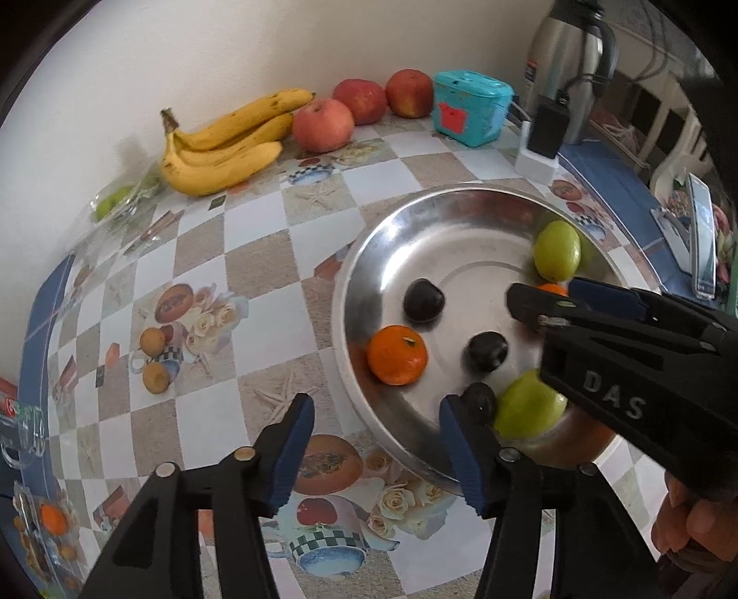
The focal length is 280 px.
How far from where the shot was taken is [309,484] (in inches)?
6.21

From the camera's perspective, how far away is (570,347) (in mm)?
63

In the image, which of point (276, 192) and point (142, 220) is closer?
point (276, 192)

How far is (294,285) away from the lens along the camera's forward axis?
217 millimetres

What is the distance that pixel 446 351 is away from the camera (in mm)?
187

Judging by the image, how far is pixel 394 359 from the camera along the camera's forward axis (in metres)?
0.158

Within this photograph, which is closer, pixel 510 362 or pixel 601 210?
pixel 510 362

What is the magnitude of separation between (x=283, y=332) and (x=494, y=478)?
0.173 metres

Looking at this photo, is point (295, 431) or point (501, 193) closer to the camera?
point (295, 431)

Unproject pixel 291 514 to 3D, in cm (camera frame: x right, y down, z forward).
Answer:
(-5.3, 12.3, 14.8)

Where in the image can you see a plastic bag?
(124, 197)

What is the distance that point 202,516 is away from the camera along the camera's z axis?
0.477 feet

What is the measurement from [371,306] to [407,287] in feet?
0.111

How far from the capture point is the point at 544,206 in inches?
7.74

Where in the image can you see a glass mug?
[23,437]

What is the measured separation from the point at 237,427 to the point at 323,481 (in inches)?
2.82

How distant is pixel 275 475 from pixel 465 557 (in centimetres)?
15.0

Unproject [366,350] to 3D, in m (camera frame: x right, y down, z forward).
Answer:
(-0.005, 0.016, 0.172)

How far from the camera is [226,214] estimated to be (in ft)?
0.844
